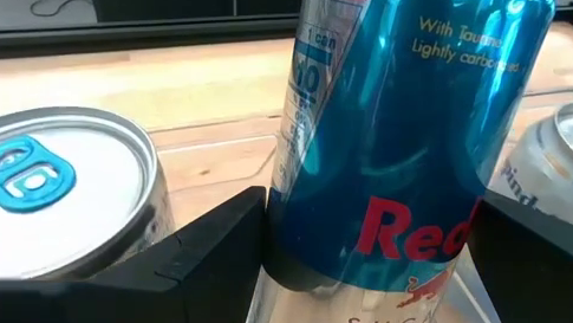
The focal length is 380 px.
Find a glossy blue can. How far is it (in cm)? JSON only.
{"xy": [401, 122], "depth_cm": 7.0}
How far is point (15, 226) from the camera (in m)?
0.08
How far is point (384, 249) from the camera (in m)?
0.08
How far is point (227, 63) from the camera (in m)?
0.36
